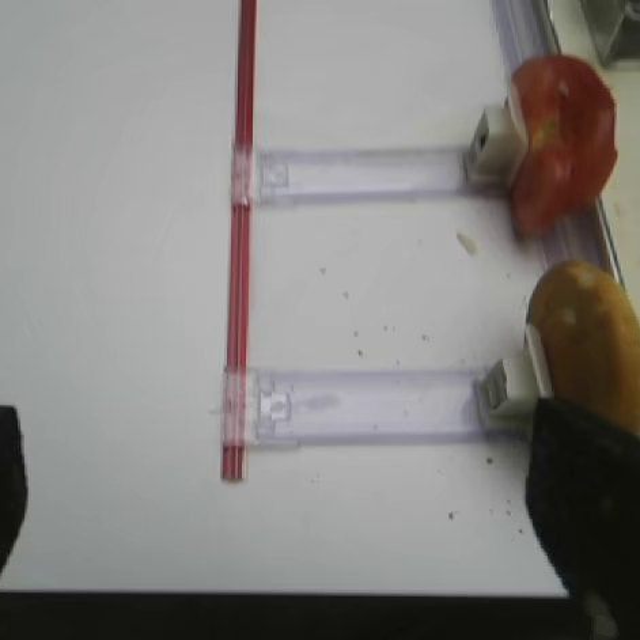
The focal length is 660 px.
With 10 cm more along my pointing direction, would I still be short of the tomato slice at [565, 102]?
yes
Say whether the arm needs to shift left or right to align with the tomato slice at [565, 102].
right
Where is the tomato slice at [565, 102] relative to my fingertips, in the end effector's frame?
14.5 cm to the right / 3.8 cm up / 23.7 cm forward
